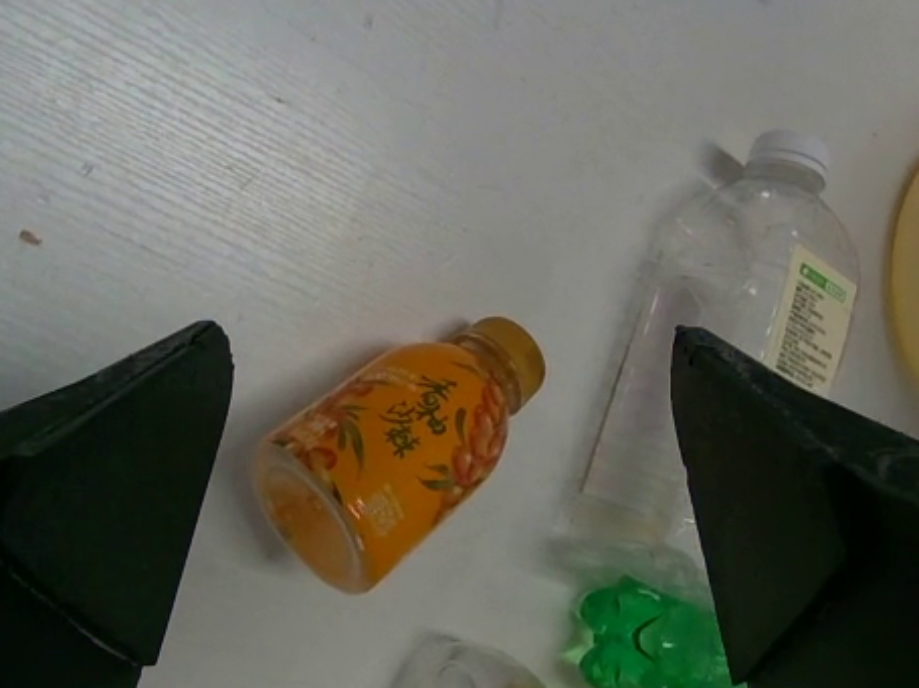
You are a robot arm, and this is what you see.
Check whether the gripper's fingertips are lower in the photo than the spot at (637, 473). no
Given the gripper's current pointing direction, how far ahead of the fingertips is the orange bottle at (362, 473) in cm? 2.5 centimetres
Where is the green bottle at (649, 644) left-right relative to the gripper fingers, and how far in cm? right by 8.5 centimetres
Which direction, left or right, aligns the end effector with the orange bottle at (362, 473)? left
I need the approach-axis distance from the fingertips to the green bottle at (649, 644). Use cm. 0.9 centimetres
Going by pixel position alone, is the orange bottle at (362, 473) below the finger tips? yes
